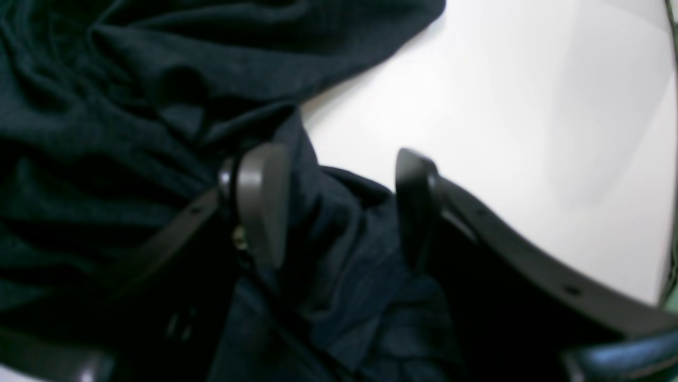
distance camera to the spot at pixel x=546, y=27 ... 195 millimeters.
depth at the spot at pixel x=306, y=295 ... 121 millimeters.
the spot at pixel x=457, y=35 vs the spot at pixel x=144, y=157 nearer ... The spot at pixel x=144, y=157.
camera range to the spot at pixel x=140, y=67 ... 102 millimeters.
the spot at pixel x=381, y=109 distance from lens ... 158 millimeters.
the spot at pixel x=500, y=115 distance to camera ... 181 millimeters.
